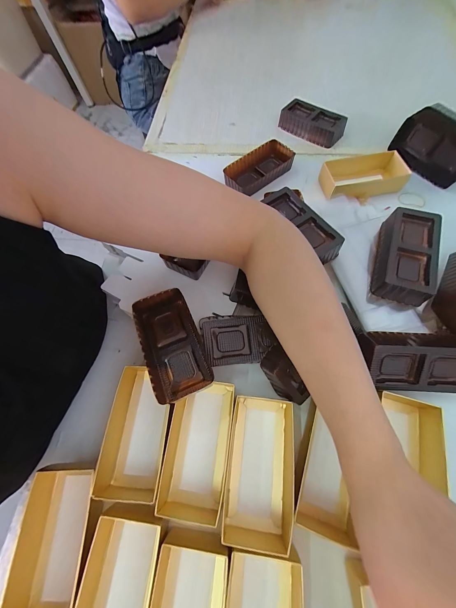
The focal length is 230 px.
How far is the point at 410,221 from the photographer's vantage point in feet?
0.892

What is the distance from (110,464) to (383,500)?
242 millimetres

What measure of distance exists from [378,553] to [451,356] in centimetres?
18.1

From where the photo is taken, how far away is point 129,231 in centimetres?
18.1

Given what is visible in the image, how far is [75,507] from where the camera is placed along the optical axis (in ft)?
0.884

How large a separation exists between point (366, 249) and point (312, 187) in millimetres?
149

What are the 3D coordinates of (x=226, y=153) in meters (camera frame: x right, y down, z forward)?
(-0.003, -0.269, 0.411)

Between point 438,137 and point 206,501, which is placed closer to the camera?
point 206,501

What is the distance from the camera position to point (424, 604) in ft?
0.377

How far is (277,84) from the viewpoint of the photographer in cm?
52.9

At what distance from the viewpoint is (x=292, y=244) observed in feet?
0.680

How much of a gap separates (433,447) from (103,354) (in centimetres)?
36.8

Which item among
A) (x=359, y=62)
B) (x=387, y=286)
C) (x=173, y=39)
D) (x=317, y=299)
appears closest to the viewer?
(x=317, y=299)

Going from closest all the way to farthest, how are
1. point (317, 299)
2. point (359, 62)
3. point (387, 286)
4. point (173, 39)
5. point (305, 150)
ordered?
point (317, 299) → point (387, 286) → point (305, 150) → point (359, 62) → point (173, 39)

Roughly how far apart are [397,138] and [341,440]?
468 millimetres

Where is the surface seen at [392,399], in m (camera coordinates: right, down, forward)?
(0.176, 0.102, 0.246)

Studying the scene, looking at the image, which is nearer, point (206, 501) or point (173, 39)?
point (206, 501)

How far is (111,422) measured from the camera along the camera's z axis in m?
0.258

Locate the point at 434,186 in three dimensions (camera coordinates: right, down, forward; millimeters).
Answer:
(321, -182, 358)

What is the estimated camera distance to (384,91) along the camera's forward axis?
62.8cm

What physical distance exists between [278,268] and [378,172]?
0.317 m

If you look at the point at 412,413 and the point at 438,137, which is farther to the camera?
the point at 438,137

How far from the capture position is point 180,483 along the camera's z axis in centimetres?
23.0
